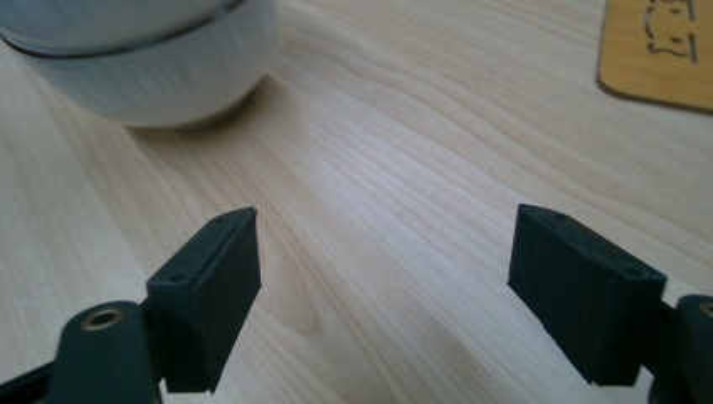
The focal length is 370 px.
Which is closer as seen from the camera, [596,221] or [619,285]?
[619,285]

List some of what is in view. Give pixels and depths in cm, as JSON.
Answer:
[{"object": "coaster", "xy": [665, 51], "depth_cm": 19.9}]

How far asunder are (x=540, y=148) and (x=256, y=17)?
139mm

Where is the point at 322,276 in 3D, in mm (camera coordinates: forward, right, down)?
(141, -13, 29)

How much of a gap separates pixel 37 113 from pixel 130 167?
86 millimetres

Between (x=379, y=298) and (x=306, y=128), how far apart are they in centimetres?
9.6

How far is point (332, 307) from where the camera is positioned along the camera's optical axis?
5.29 inches

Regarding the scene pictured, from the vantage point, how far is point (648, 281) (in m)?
0.064

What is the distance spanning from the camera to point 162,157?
7.22 inches

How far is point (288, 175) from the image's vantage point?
0.561 ft

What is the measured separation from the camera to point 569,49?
21.0 cm

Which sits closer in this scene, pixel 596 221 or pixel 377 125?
pixel 596 221

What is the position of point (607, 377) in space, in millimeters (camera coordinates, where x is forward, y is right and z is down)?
(70, 49, 34)

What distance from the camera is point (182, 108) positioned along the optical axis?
157mm

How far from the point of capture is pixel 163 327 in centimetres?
6.5

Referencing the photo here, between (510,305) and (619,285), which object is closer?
(619,285)

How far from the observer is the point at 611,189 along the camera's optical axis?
15.4cm

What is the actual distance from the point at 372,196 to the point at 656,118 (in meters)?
0.144
